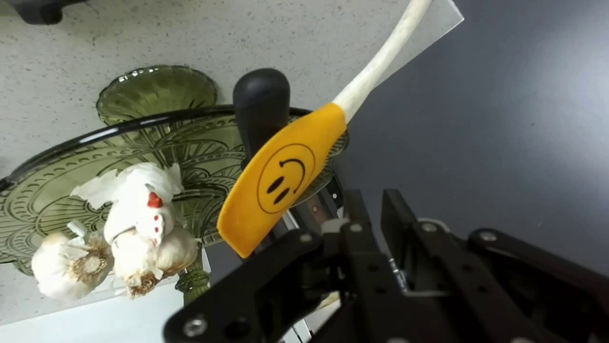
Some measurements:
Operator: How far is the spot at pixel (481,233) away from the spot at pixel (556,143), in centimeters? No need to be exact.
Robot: 32 cm
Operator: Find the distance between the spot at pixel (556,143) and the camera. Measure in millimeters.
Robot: 365 mm
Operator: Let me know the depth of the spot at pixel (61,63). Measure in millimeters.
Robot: 268 mm
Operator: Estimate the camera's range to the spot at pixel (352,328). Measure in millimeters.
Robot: 83 mm
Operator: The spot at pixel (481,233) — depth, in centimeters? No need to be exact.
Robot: 12 cm
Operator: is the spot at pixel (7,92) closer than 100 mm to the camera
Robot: No
